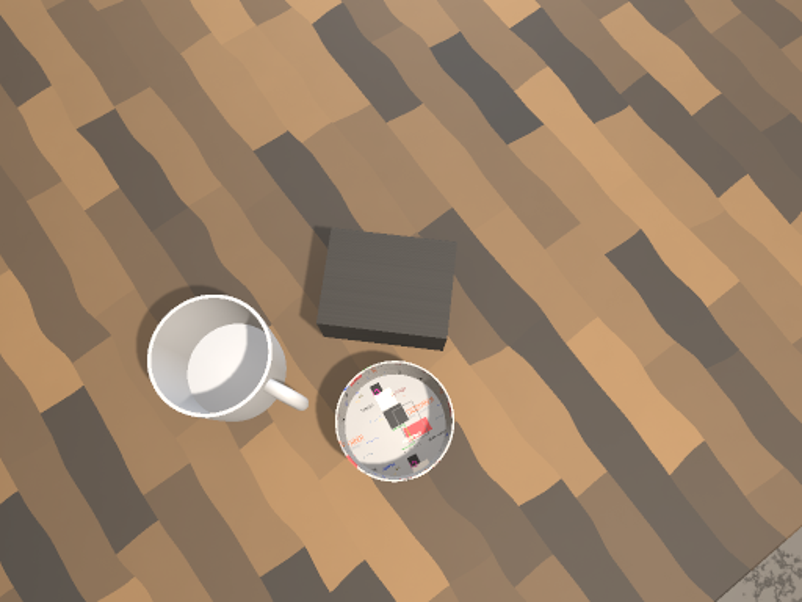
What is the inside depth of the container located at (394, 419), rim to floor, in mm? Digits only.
42
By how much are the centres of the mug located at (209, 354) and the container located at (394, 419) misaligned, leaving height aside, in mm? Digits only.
128
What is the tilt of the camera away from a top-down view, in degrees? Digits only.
15
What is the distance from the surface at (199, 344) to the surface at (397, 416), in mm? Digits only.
161
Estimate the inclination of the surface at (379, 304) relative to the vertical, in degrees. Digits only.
90
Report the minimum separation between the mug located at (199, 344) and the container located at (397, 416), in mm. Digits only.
21
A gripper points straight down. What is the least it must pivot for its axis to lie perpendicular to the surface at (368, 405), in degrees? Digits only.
0
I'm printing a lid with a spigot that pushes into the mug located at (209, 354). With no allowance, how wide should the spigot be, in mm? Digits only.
77
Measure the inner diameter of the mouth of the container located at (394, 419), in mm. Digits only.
78
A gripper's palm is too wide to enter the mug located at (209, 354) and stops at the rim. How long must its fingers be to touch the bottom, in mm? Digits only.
67
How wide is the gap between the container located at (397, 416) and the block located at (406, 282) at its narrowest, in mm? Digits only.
20
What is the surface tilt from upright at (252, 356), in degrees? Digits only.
90
